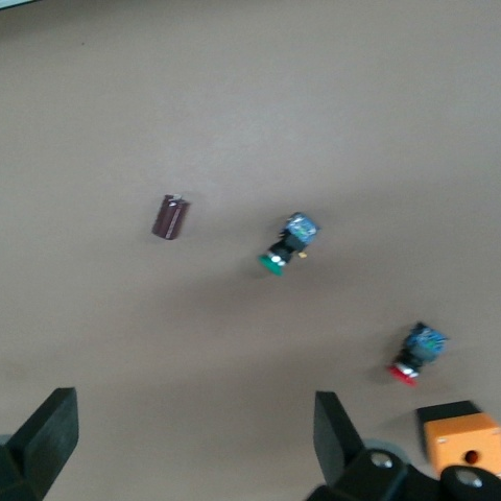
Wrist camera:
Question: From the hand camera, give the dark capacitor's vertical offset from the gripper centerline.
Answer: Up: 7.1 cm

Question: Tell me which way, left or right, the TCP should go for the dark capacitor.
Answer: Left

Question: In the approach direction, what's the distance between the fingertips and the dark capacitor?
Answer: ~34.3 cm

